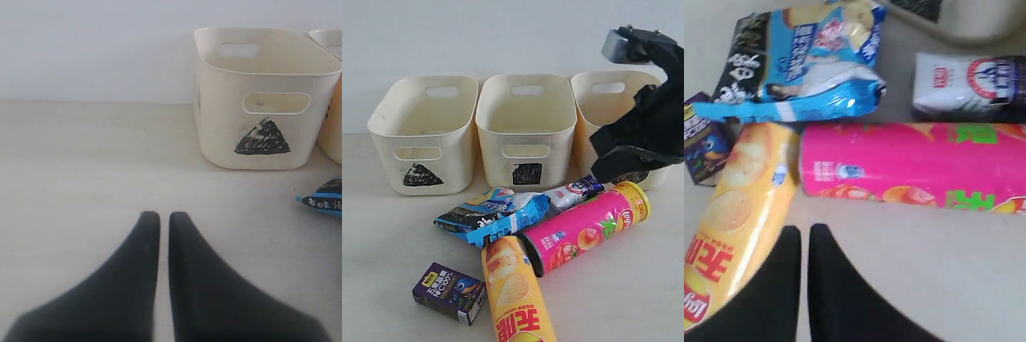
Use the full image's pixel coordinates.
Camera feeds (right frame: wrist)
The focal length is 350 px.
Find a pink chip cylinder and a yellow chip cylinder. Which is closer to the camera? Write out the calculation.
Pink chip cylinder: at (914, 168), depth: about 26.1 cm
Yellow chip cylinder: at (733, 235), depth: about 29.1 cm
Depths: 26.1 < 29.1
Closer: pink chip cylinder
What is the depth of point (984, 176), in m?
0.242
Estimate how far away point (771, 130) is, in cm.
30.1
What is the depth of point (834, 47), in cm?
30.0
